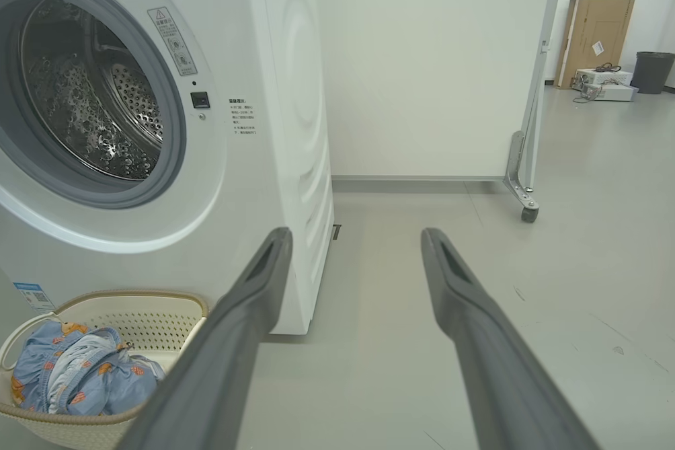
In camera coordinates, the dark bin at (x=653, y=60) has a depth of 217 centimetres.
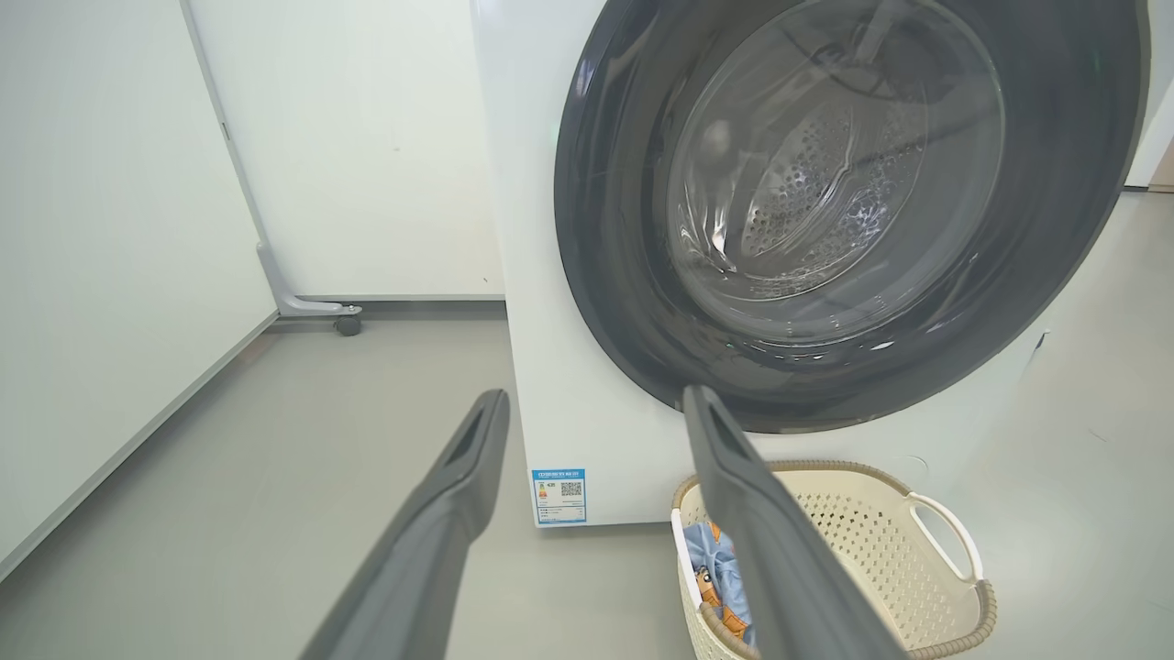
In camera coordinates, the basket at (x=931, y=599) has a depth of 46 centimetres.
